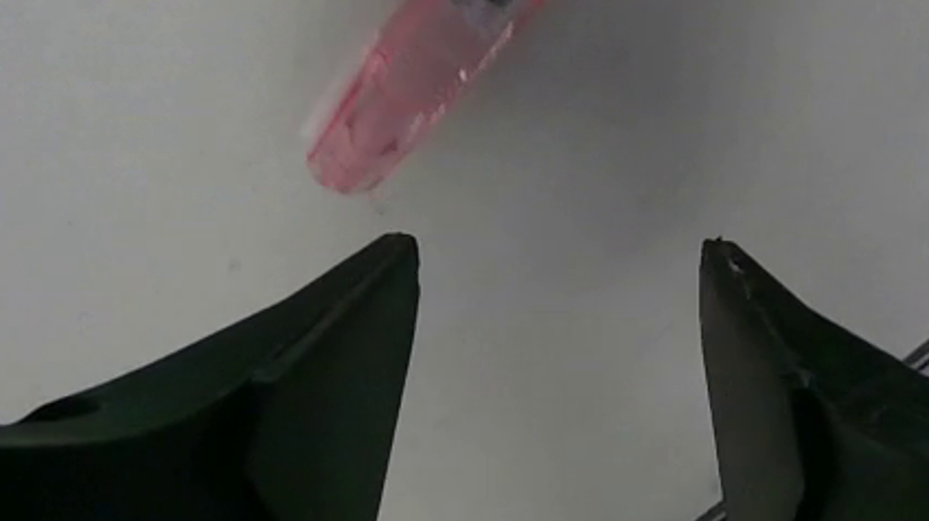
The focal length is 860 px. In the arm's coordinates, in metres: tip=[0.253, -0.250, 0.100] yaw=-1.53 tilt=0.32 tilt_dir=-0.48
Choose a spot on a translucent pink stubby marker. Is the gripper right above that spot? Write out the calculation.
Translucent pink stubby marker: pixel (428, 53)
Going straight down, the gripper lands at: (512, 41)
Offset right in the picture ≈ -0.021 m
Offset up in the picture ≈ -0.001 m
Picture right, in the arm's axes = (cos(yaw), sin(yaw)) = (cos(-1.53), sin(-1.53)) = (0.041, -0.999)
Picture up, in the arm's axes = (-sin(yaw), cos(yaw)) = (0.999, 0.041)
Move = offset right × picture right + offset up × picture up = -0.021 × (0.041, -0.999) + (-0.001) × (0.999, 0.041) = (-0.002, 0.021) m
New position = tip + move = (0.253, -0.250) + (-0.002, 0.021) = (0.251, -0.229) m
Length of the move = √((-0.002)² + 0.021²) = 0.021 m
Lined up (within 0.02 m)? 0.021 ≥ 0.02, so no
